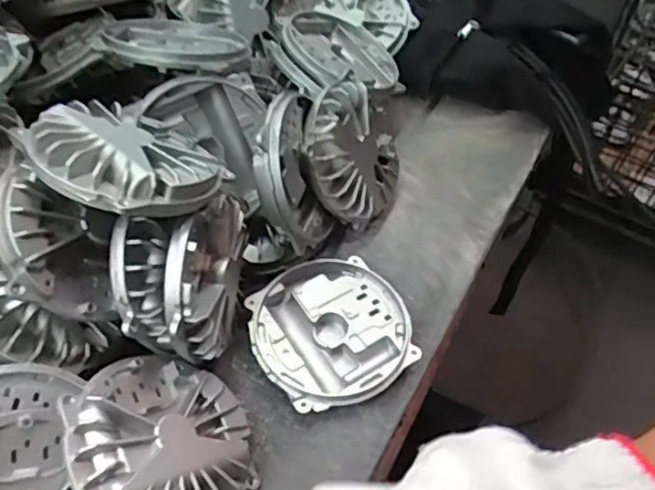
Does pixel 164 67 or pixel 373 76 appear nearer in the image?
pixel 164 67

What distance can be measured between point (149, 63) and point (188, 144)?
0.220 feet

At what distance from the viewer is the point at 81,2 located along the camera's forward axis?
507 mm

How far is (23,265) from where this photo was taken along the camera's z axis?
1.081ft

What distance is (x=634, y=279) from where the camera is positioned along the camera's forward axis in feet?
4.926

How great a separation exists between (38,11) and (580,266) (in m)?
1.341

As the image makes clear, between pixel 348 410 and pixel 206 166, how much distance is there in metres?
0.186

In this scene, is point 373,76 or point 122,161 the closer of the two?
point 122,161

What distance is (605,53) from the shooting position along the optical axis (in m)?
0.597

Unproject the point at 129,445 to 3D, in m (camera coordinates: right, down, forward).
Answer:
(-0.105, 0.107, 0.332)

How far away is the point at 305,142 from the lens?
17.55 inches

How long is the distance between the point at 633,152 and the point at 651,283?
0.337 m

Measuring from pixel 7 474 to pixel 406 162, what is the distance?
37.9cm

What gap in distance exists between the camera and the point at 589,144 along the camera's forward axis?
1.904 ft

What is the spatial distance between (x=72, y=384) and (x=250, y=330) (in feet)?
0.385

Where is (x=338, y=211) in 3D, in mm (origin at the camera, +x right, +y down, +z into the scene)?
(9, -26, 472)

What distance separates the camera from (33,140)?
0.336 m

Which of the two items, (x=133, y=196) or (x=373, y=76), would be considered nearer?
(x=133, y=196)

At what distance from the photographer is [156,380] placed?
15.06 inches

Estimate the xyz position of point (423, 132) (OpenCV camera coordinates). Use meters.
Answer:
(0.090, -0.105, 0.576)

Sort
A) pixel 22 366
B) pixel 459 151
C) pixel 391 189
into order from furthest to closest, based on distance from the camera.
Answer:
pixel 459 151 → pixel 391 189 → pixel 22 366

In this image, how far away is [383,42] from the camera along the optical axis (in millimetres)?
593

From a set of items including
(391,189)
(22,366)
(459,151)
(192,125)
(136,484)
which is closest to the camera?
(136,484)
